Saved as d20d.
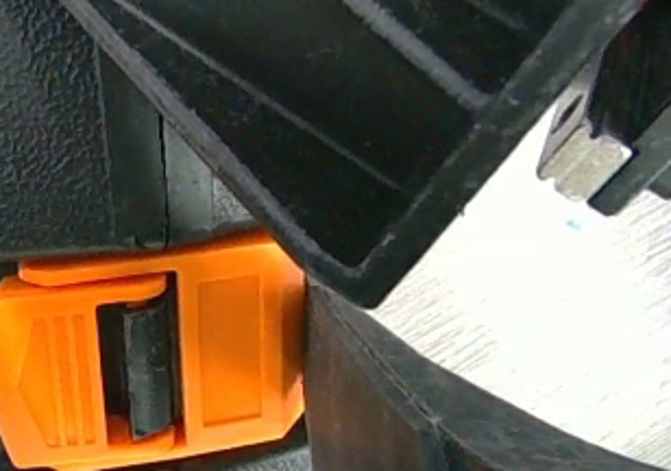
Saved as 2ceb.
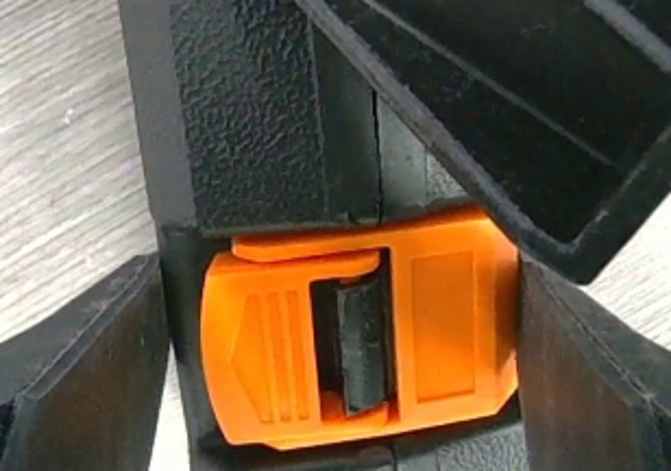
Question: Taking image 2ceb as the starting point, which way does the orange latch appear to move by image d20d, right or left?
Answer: Left

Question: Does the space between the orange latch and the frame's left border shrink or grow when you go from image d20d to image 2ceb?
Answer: Grow

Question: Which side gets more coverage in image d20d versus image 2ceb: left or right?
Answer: Right

